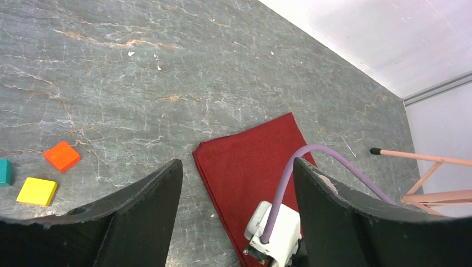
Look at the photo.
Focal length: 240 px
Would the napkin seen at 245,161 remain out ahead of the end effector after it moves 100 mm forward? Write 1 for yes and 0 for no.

1

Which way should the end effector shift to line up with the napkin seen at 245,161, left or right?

Right.

